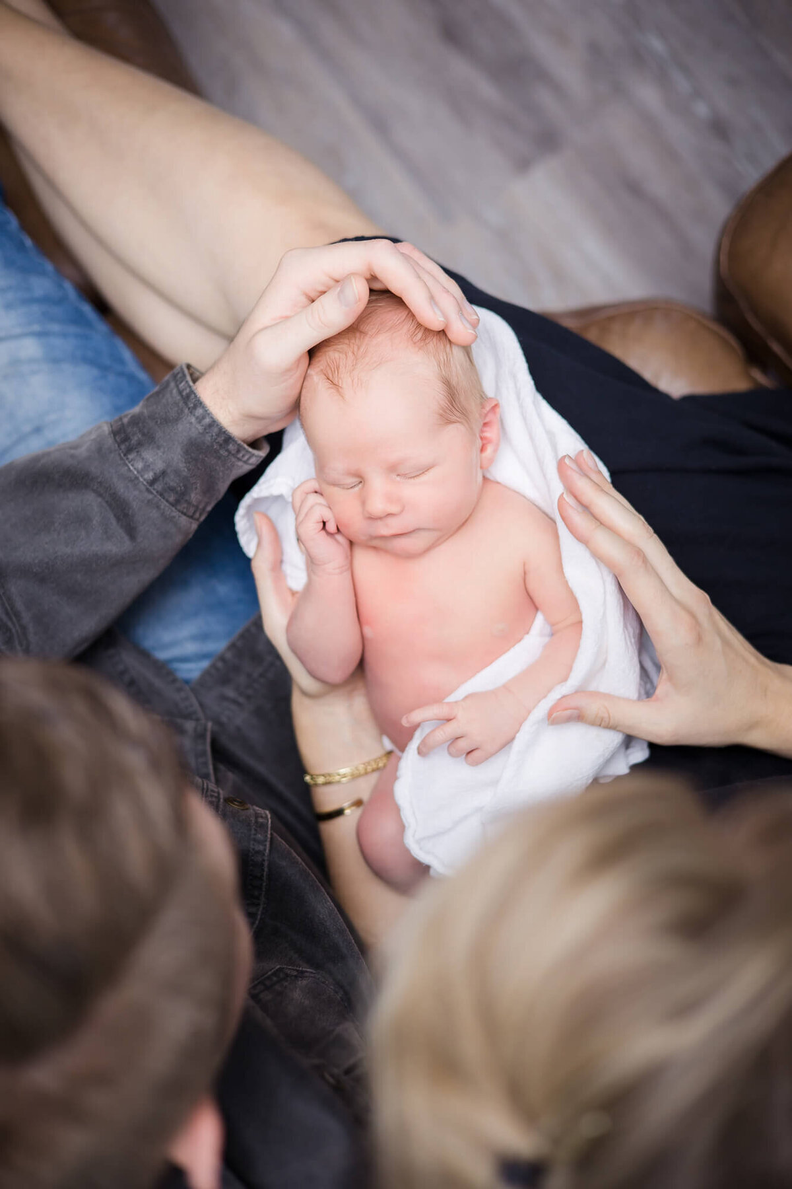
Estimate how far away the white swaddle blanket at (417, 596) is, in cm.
109.9
